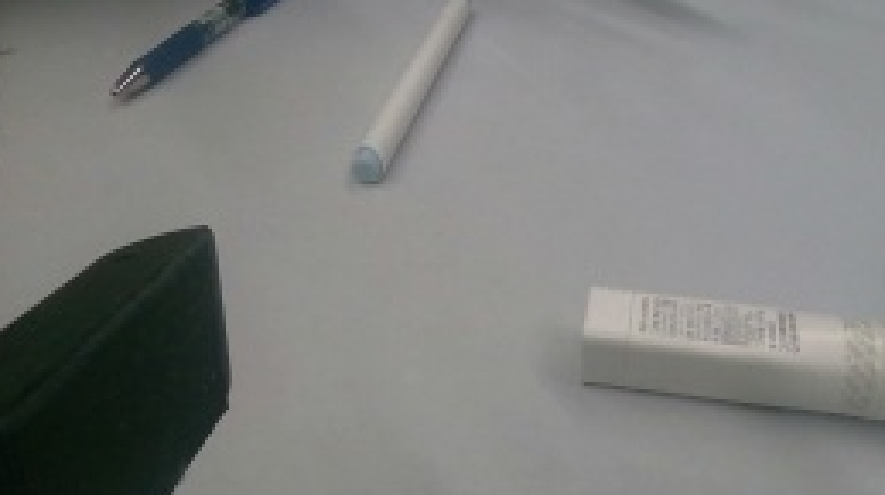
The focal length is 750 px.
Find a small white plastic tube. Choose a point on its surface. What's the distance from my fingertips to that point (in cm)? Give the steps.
Where the fingertips would meet: pixel (547, 250), depth ≈ 11.2 cm
Small white plastic tube: pixel (681, 346), depth ≈ 18.2 cm
Forward = object depth − fingertip depth = 18.2 − 11.2 = 7.0 cm
Right of the fingertips ≈ 3.9 cm
Down from the fingertips ≈ 2.8 cm
Distance = √(forward² + right² + down²) = √(7.0² + 3.9² + 2.8²) = 8.5 cm
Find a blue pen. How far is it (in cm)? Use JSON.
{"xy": [251, 1], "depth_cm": 38.2}
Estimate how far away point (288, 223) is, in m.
0.253
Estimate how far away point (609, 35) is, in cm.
35.9
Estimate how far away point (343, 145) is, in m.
0.288
